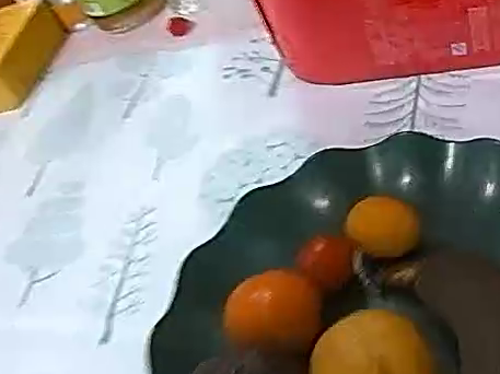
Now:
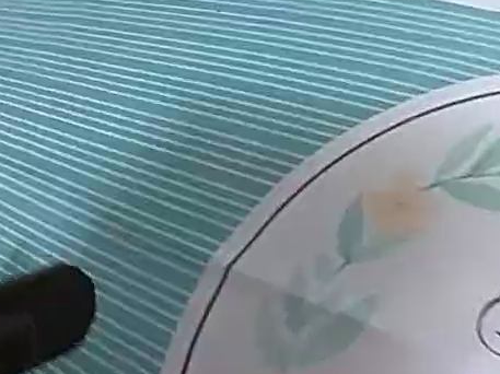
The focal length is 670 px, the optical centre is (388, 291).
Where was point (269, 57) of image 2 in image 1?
out of view
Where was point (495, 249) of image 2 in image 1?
out of view
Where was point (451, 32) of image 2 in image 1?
out of view
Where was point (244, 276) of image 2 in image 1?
out of view
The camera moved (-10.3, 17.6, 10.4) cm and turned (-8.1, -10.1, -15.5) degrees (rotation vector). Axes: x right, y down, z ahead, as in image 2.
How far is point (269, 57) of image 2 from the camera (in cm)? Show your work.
In image 1: out of view, so can't triangulate
Depth by eye ≈ 21.2 cm
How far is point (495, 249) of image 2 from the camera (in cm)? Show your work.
In image 1: out of view, so can't triangulate
Depth by eye ≈ 16.3 cm
